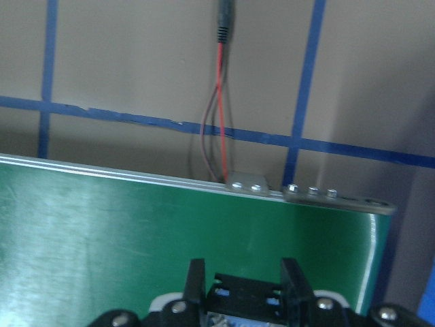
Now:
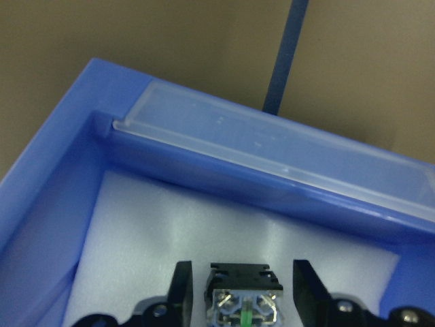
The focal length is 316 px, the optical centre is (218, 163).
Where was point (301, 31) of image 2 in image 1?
out of view
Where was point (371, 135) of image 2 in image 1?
out of view
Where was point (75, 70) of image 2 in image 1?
out of view
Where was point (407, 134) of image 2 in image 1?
out of view
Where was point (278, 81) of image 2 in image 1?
out of view
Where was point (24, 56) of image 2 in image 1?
[411, 53]
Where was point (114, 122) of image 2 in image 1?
out of view
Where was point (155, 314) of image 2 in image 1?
on the gripper
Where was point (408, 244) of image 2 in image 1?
out of view
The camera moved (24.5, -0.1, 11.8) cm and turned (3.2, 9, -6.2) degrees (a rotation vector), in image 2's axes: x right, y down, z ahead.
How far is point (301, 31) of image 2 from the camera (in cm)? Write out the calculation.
In image 1: out of view, so can't triangulate
Estimated depth: about 19.6 cm
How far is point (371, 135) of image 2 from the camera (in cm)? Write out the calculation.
In image 1: out of view, so can't triangulate
Estimated depth: about 20.6 cm
